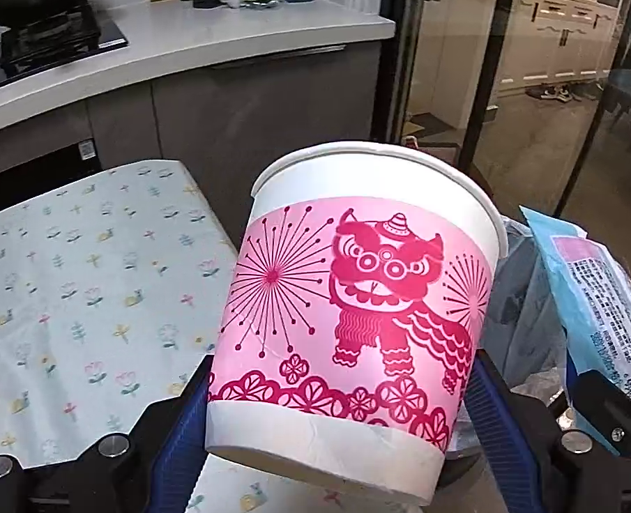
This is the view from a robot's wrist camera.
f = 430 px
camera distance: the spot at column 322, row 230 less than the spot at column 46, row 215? Yes.
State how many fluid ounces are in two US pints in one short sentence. There are 32 US fluid ounces in two US pints.
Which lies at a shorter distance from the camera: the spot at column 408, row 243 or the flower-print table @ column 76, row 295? That would be the spot at column 408, row 243.
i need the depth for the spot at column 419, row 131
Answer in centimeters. The depth is 100.6 centimeters.
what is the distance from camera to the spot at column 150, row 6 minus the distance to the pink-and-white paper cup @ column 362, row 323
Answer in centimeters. About 83.1 centimeters.
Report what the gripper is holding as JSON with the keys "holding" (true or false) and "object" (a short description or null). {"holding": true, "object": "pink and white paper cup"}
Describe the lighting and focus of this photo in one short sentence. The scene is evenly lit indoors, and the main object in the foreground is reasonably clear.
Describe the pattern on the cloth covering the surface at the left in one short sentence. The pale cloth is printed with small, scattered flowers and plants in soft colours.
